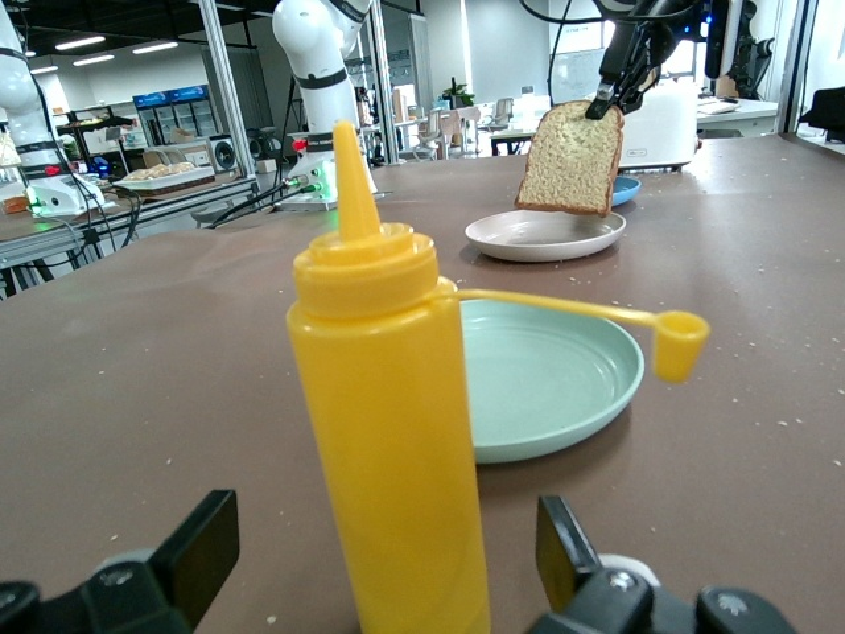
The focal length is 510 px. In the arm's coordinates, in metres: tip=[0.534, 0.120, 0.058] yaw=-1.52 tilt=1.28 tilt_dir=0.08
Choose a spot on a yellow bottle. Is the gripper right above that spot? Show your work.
Yellow bottle: at (390, 435)
Where the gripper would land: (392, 505)
Error right in the picture: about 0.006 m
Error up in the picture: about -0.017 m, after correcting for the viewing angle (in raw pixels, the point is above the landing spot)
Picture right, in the arm's axes = (cos(yaw), sin(yaw)) = (cos(-1.52), sin(-1.52)) = (0.051, -0.999)
Picture up, in the arm's axes = (-sin(yaw), cos(yaw)) = (0.999, 0.051)
Move = error right * picture right + error up * picture up = 0.006 * (0.051, -0.999) + (-0.017) * (0.999, 0.051) = (-0.017, -0.007) m
Target = tip + move = (0.534, 0.120) + (-0.017, -0.007) = (0.517, 0.113) m
Distance to move = sqrt((-0.017)^2 + (-0.007)^2) = 0.018 m
Lined up (within 0.02 m)? 0.018 < 0.02, so yes
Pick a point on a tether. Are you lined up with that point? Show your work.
Tether: at (679, 344)
Where the gripper would land: (392, 505)
Error right in the picture: about 0.068 m
Error up in the picture: about -0.040 m, after correcting for the viewing angle (in raw pixels, the point is above the landing spot)
Picture right, in the arm's axes = (cos(yaw), sin(yaw)) = (cos(-1.52), sin(-1.52)) = (0.051, -0.999)
Picture up, in the arm's axes = (-sin(yaw), cos(yaw)) = (0.999, 0.051)
Move = error right * picture right + error up * picture up = 0.068 * (0.051, -0.999) + (-0.040) * (0.999, 0.051) = (-0.036, -0.070) m
Target = tip + move = (0.534, 0.120) + (-0.036, -0.070) = (0.498, 0.050) m
Distance to move = sqrt((-0.036)^2 + (-0.070)^2) = 0.079 m
Lined up (within 0.02 m)? 0.079 >= 0.02, so no
